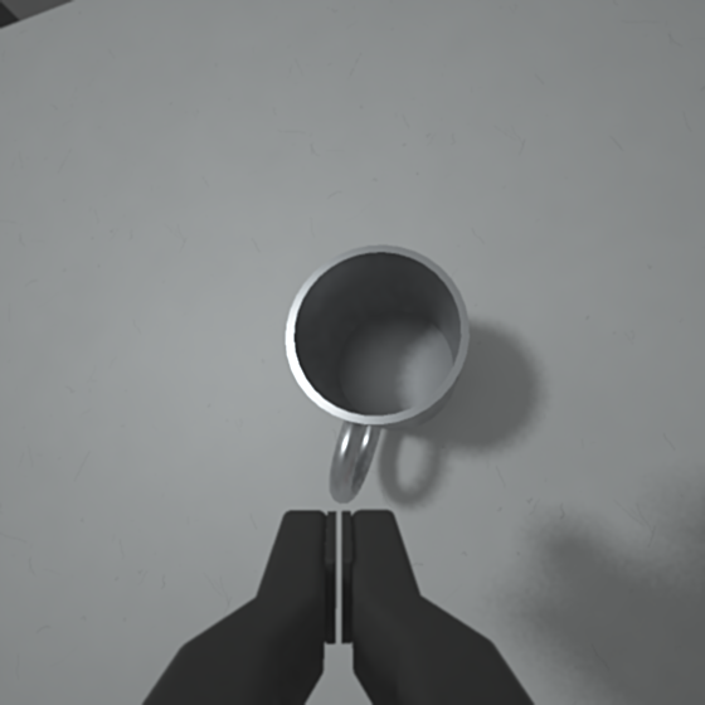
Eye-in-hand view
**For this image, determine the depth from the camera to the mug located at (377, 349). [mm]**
260 millimetres.

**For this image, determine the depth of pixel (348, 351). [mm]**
263 millimetres.

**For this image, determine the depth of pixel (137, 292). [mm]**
302 millimetres.

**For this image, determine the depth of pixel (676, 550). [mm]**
217 millimetres.

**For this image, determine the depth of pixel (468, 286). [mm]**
261 millimetres.

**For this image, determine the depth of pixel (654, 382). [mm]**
233 millimetres.

